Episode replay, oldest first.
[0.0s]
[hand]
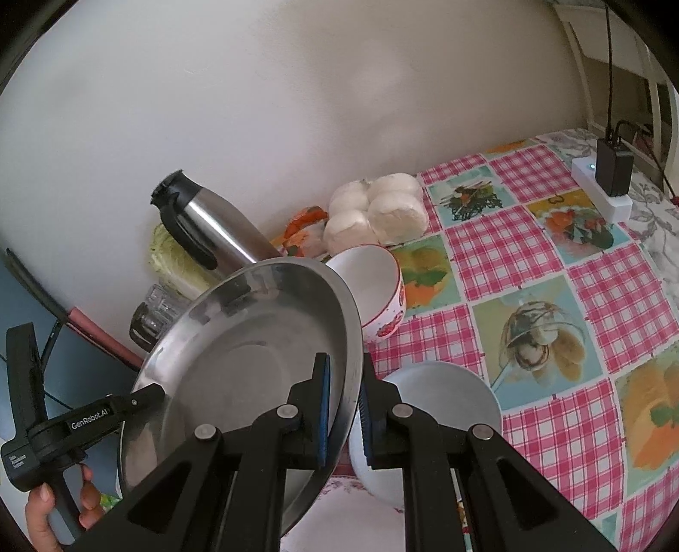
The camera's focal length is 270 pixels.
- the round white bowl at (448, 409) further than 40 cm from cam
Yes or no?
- no
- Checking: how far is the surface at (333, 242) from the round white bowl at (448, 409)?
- 25.3 cm
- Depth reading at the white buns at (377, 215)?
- 32.8 cm
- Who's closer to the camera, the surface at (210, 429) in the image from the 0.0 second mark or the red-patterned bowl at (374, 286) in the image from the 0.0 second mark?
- the surface at (210, 429) in the image from the 0.0 second mark
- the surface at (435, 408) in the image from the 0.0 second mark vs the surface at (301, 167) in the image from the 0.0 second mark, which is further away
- the surface at (301, 167) in the image from the 0.0 second mark
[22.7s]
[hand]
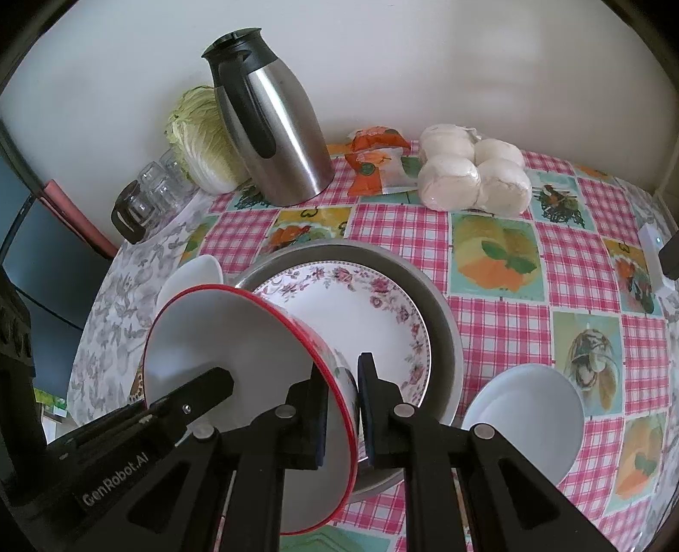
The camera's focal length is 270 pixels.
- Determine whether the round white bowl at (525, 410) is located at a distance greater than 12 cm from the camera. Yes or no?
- yes
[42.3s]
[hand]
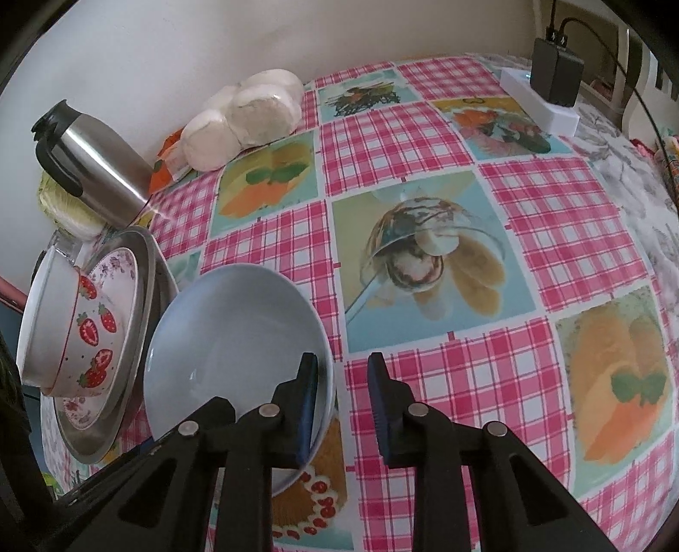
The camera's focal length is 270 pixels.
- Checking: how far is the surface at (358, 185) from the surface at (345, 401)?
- 15.4 cm
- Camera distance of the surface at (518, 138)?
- 17.5 cm
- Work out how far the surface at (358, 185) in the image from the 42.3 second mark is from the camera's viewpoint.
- 19.7 cm
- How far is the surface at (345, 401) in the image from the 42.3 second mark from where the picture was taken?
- 13.2 cm
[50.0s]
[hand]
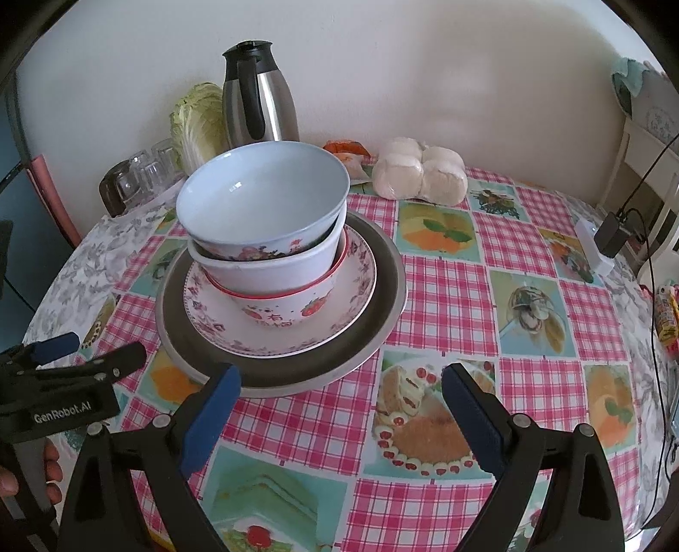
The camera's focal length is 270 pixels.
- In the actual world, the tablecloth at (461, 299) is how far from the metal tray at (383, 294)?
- 11.2 cm
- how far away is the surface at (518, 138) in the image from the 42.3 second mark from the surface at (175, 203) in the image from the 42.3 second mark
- 38.6 cm
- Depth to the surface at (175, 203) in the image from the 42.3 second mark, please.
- 28.1 cm
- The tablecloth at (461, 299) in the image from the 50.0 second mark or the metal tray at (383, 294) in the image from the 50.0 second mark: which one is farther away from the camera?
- the tablecloth
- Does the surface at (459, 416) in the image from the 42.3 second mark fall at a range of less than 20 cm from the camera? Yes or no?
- yes
